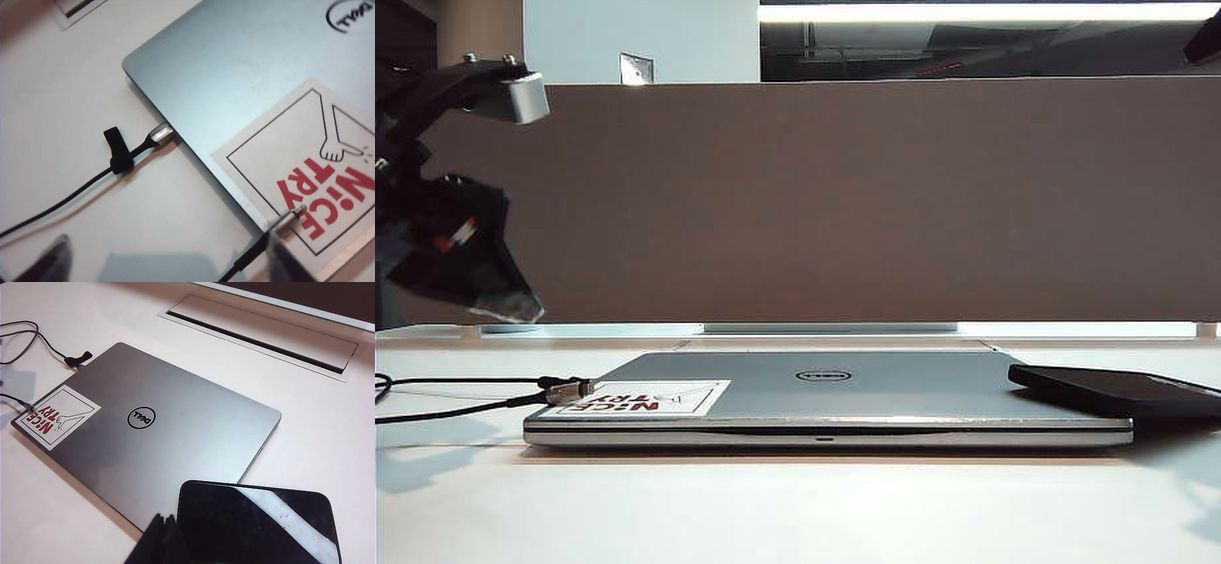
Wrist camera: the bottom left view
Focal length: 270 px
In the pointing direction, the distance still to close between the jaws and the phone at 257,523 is 11.8 cm.
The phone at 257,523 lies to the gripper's right.
